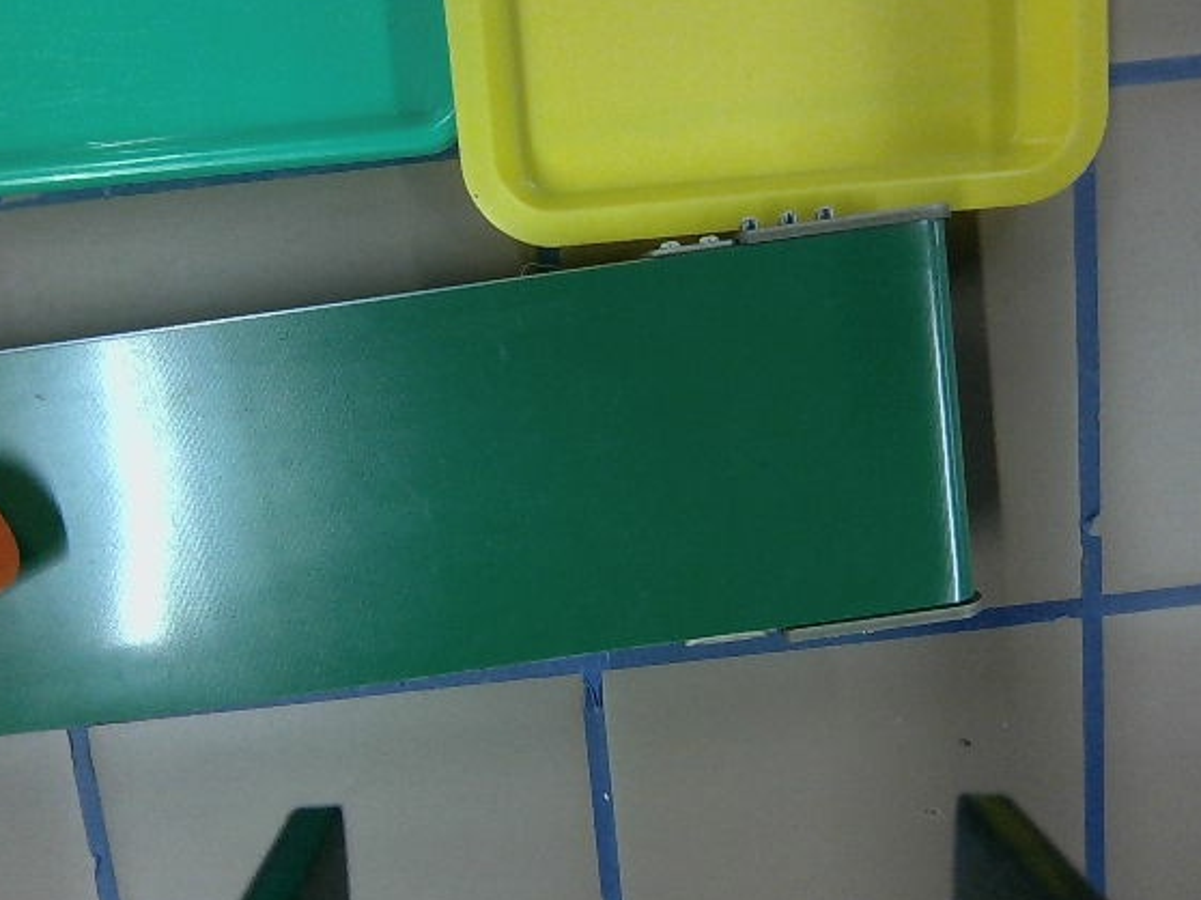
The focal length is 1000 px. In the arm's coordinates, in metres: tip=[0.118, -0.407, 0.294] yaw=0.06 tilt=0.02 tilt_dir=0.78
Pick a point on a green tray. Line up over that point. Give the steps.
Green tray: at (687, 446)
Where the gripper would land: (595, 550)
Offset right in the picture ≈ 0.037 m
Offset up in the picture ≈ 0.041 m
Picture right, in the arm's axes = (cos(yaw), sin(yaw)) = (cos(0.06), sin(0.06)) = (0.998, 0.060)
Picture up, in the arm's axes = (-sin(yaw), cos(yaw)) = (-0.060, 0.998)
Move = offset right · picture right + offset up · picture up = 0.037 · (0.998, 0.060) + 0.041 · (-0.060, 0.998) = (0.034, 0.043) m
Goal = tip + move = (0.118, -0.407) + (0.034, 0.043) = (0.152, -0.364) m
Distance to move = √(0.034² + 0.043²) = 0.055 m
Lined up to begin with (within 0.02 m)? 0.055 ≥ 0.02, so no
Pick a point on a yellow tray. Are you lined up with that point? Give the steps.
Yellow tray: at (655, 91)
Where the gripper would land: (595, 550)
Offset right in the picture ≈ 0.031 m
Offset up in the picture ≈ 0.189 m
Picture right, in the arm's axes = (cos(yaw), sin(yaw)) = (cos(0.06), sin(0.06)) = (0.998, 0.060)
Picture up, in the arm's axes = (-sin(yaw), cos(yaw)) = (-0.060, 0.998)
Move = offset right · picture right + offset up · picture up = 0.031 · (0.998, 0.060) + 0.189 · (-0.060, 0.998) = (0.020, 0.190) m
Goal = tip + move = (0.118, -0.407) + (0.020, 0.190) = (0.138, -0.217) m
Distance to move = √(0.020² + 0.190²) = 0.191 m
Lined up (within 0.02 m)? 0.191 ≥ 0.02, so no
